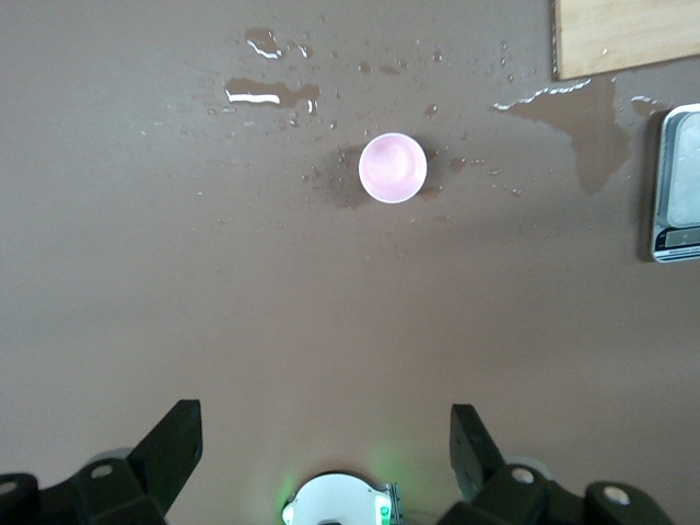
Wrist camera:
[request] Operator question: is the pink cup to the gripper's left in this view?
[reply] No
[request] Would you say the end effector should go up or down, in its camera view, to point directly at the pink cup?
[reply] It has to go up to point at the pink cup.
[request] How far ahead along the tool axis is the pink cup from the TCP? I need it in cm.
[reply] Still 34.3 centimeters.
